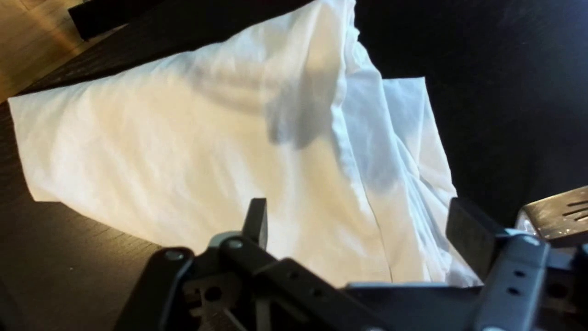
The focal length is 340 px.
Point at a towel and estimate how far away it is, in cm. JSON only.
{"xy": [206, 151], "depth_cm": 25.2}
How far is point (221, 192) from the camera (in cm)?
26.8
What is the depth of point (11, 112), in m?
0.241
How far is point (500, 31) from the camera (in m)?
0.298
